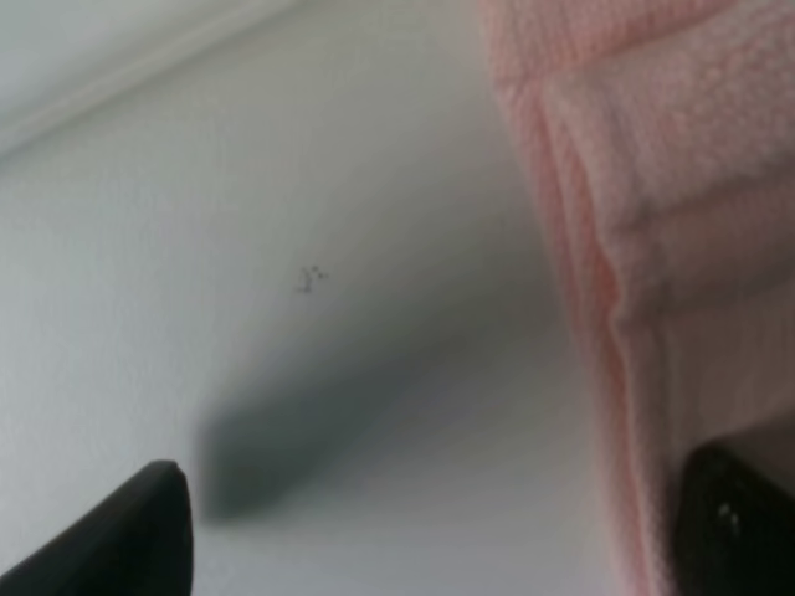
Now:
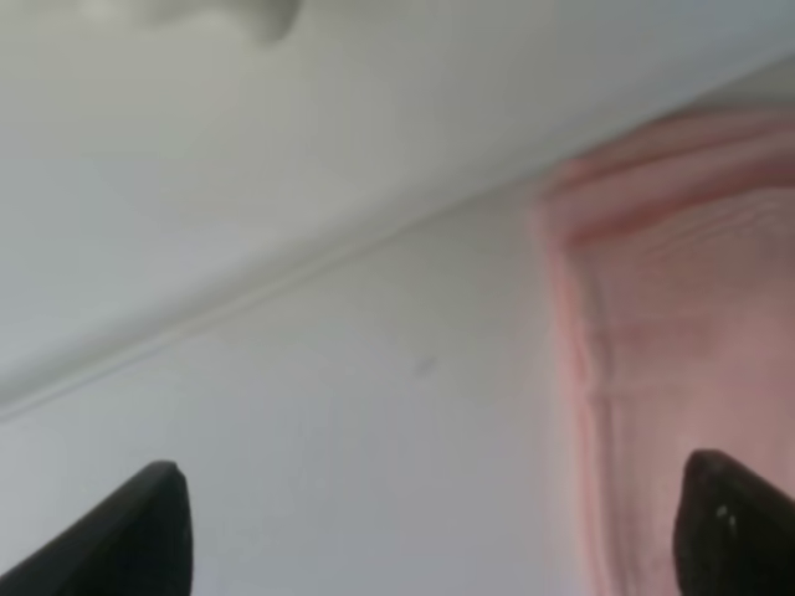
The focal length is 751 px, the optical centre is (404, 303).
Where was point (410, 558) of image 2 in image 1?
[357, 557]
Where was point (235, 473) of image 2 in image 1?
[82, 427]
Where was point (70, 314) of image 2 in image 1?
out of view
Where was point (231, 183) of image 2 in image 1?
out of view
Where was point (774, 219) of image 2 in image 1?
out of view
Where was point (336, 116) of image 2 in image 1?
out of view
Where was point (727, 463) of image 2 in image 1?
on the gripper
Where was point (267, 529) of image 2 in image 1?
hidden
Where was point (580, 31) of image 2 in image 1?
out of view
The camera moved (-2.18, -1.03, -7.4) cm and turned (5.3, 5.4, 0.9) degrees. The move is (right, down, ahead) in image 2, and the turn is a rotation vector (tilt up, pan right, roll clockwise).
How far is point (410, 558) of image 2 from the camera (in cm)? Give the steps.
Match in image 1: (357, 557)
Lens distortion: small
Without the rotation = (357, 557) rotated by (-5.3, -5.4, -0.9) degrees = (287, 642)
Shift in x = 287 - 410 = -123 px
Pixels from centre = 287 - 404 = -117 px
Depth = (focal length * move right - pixels from centre * move ahead) / shift = (751 * (-2.18) - (-117) * (-7.4)) / (-123) = (-1637.18 - 865.8) / (-123) = -2502.98 / (-123) = 20.3 cm
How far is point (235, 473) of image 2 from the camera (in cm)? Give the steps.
Match in image 1: (82, 427)
Lens distortion: small
Without the rotation = (82, 427) rotated by (-5.3, -5.4, -0.9) degrees = (-11, 513)
Shift in x = -11 - 235 = -246 px
Pixels from centre = -11 - 404 = -415 px
Depth = (focal length * move right - pixels from centre * move ahead) / shift = (751 * (-2.18) - (-415) * (-7.4)) / (-246) = (-1637.18 - 3071) / (-246) = -4708.18 / (-246) = 19.1 cm
